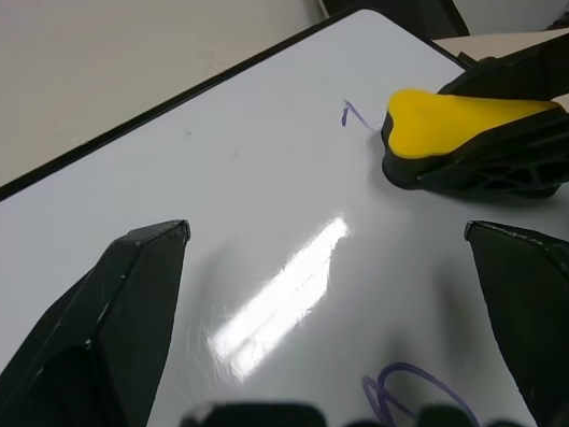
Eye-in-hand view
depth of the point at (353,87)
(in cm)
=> 19.6 cm
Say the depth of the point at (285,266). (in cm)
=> 14.0 cm
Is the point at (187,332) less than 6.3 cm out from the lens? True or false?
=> false
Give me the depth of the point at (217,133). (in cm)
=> 16.8 cm
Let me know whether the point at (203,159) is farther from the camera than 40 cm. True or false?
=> false
